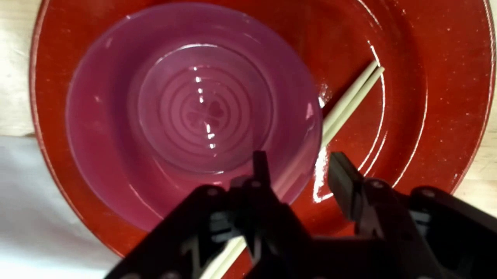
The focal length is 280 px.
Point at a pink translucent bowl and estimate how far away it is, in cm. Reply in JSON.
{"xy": [194, 94], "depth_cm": 17.3}
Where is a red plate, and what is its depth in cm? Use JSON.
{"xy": [409, 136], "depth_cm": 17.7}
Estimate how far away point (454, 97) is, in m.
0.161
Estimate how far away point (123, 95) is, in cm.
16.8
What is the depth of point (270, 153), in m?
0.179
